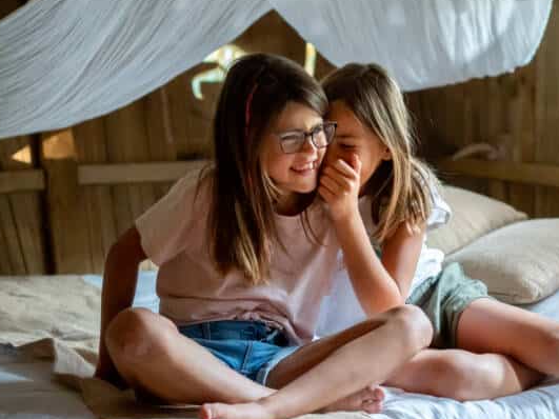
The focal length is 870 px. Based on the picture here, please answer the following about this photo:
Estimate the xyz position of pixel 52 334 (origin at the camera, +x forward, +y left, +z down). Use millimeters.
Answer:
(2243, 559, 306)

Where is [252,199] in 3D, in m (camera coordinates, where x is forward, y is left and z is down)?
(1.68, 0.05, -0.02)

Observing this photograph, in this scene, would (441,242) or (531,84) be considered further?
(531,84)

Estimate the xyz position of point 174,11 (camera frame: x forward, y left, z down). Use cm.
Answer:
(242, 29, -55)

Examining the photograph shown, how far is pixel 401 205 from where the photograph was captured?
1.87 meters

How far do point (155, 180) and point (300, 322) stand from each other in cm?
213

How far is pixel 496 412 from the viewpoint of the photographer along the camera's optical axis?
166 centimetres

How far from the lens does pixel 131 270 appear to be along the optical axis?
173 cm

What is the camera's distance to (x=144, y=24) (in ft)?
7.86

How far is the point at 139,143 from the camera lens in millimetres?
3817

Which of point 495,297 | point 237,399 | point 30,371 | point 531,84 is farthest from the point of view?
point 531,84

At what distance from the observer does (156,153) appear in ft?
12.6

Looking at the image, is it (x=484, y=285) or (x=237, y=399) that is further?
(x=484, y=285)

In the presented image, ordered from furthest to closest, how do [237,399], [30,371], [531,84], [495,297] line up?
[531,84], [495,297], [30,371], [237,399]

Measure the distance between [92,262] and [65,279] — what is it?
873 mm

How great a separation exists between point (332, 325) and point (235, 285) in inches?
14.5

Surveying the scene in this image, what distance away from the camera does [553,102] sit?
320 cm

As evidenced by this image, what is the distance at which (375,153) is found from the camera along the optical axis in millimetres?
1855

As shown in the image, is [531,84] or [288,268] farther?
[531,84]

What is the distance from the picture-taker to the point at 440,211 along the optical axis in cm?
196

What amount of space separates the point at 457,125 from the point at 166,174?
1.27 meters

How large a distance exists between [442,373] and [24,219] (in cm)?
236

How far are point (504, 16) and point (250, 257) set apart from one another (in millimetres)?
1517
